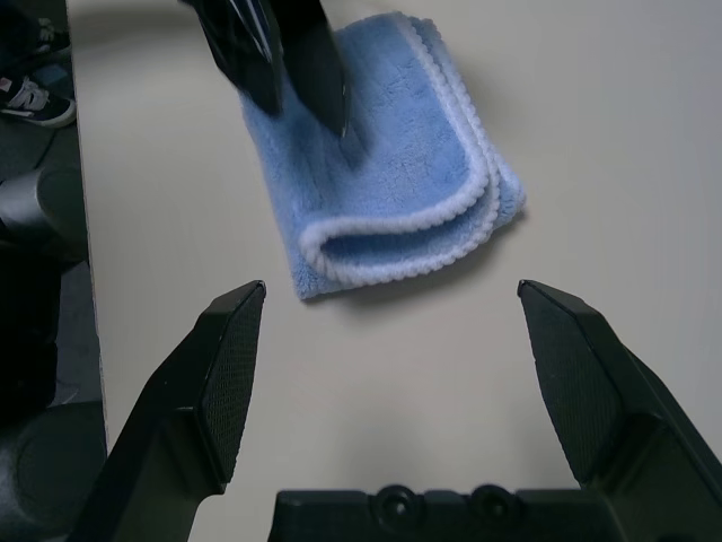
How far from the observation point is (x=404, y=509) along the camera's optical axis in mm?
61

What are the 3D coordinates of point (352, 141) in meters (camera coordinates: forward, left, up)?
(0.223, 0.001, 0.065)

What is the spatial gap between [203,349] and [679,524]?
0.09m

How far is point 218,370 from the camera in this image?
0.288 feet

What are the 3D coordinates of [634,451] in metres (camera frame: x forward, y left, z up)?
(0.076, -0.049, -0.031)

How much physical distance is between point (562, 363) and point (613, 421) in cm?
2.3

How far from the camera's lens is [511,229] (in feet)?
0.79

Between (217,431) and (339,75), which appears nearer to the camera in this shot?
(217,431)

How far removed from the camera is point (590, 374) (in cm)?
8.6

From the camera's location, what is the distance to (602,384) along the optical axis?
81 millimetres

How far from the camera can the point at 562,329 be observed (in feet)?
0.33

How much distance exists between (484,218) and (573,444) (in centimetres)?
13.2

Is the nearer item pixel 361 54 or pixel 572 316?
pixel 572 316

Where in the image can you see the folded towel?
[389,169]

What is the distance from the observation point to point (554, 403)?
0.335 feet

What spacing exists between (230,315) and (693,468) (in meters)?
0.09

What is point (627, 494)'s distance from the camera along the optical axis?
8.0cm
